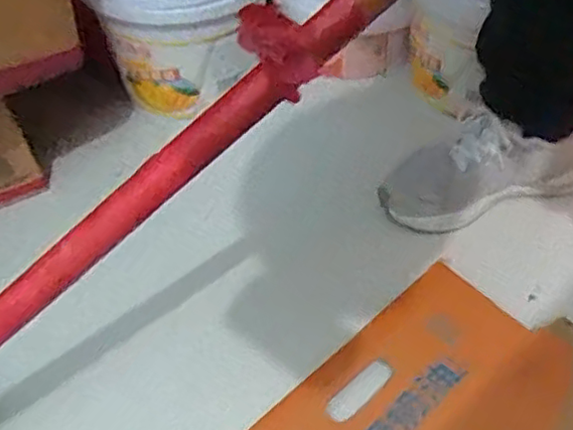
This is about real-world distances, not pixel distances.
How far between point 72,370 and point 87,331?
0.126ft

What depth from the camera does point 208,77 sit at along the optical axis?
74.2cm

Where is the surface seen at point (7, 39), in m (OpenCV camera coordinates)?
(-0.224, -0.145, 0.584)

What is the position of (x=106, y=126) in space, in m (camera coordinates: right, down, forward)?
(-0.205, -0.104, 0.803)

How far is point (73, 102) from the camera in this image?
0.751 meters

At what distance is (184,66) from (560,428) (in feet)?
1.763

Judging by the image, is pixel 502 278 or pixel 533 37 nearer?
pixel 533 37

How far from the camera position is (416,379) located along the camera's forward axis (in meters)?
0.527

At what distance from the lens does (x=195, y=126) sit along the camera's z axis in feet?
1.102

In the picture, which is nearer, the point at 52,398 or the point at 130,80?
the point at 52,398

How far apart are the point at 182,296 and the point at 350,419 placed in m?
0.221

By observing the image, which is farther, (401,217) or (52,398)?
(401,217)

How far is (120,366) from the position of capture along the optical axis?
2.000ft

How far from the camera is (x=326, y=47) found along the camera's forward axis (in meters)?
0.316

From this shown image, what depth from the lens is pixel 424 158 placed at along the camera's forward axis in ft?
2.210

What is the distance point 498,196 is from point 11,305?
1.581 ft

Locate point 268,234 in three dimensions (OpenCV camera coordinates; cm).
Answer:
(-1.4, 2.0, 66.6)

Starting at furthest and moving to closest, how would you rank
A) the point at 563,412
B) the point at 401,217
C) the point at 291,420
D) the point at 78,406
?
1. the point at 401,217
2. the point at 78,406
3. the point at 291,420
4. the point at 563,412

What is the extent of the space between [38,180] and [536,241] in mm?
549

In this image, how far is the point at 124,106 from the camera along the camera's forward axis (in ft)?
2.667

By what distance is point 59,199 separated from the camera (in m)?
0.785

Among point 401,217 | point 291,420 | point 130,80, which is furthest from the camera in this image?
point 130,80

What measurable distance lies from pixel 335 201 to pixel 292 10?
0.321m
